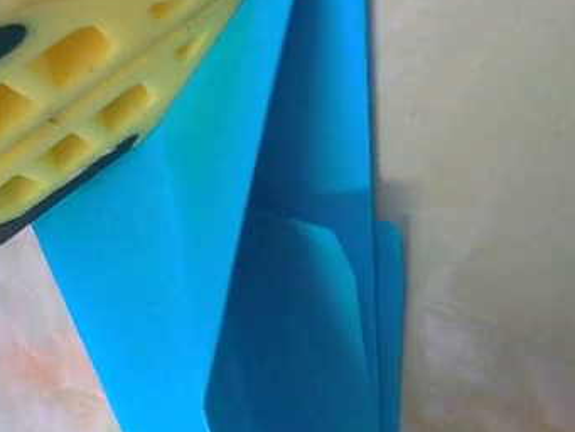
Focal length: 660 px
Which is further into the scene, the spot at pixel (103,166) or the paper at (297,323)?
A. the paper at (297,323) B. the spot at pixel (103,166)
B
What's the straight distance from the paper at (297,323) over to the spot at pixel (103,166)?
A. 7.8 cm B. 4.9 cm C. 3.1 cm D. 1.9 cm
B
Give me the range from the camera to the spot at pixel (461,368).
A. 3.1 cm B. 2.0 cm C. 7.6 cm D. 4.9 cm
C
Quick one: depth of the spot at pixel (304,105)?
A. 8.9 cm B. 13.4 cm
A
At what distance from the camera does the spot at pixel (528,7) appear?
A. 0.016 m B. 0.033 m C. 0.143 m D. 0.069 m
D
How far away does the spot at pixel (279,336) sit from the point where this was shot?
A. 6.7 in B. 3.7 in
B
